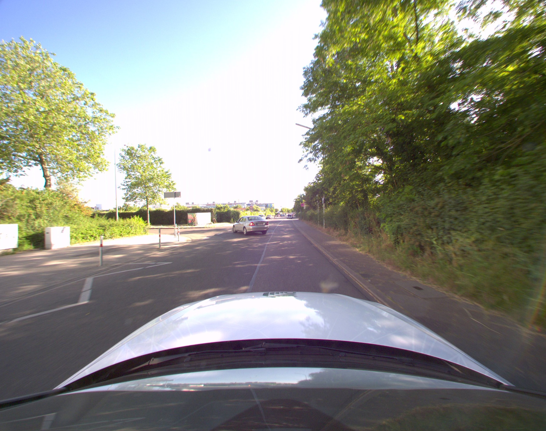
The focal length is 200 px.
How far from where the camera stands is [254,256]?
7.06 metres

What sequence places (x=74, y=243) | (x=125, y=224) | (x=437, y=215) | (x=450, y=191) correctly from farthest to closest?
(x=125, y=224), (x=74, y=243), (x=450, y=191), (x=437, y=215)

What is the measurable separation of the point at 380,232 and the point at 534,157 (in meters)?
4.52

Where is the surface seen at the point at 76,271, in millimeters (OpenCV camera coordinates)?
(-5785, 1633, 5890)

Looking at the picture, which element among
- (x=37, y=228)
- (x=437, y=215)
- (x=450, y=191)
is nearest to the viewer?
(x=437, y=215)

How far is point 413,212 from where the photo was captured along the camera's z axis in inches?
213

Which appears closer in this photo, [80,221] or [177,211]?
[80,221]

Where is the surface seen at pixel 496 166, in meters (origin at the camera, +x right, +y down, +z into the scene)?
(4.40, -0.94, 4.09)

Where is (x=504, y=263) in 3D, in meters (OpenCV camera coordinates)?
(3.69, 0.79, 3.31)

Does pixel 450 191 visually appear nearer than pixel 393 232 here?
Yes

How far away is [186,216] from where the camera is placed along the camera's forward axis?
35.4m

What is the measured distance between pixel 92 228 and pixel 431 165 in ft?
58.6

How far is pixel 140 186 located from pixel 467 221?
105 ft

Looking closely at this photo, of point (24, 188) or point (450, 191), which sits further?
point (24, 188)

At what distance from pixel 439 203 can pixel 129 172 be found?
33.0 metres

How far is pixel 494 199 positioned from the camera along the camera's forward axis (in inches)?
136

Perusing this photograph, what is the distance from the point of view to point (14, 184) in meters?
13.9

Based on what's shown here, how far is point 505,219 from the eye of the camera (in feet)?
10.9

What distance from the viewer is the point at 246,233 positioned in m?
14.9

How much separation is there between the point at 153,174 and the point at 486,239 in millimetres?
30556

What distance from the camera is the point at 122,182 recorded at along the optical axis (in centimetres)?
2786

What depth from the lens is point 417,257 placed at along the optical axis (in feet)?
16.4

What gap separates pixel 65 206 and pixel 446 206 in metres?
21.9
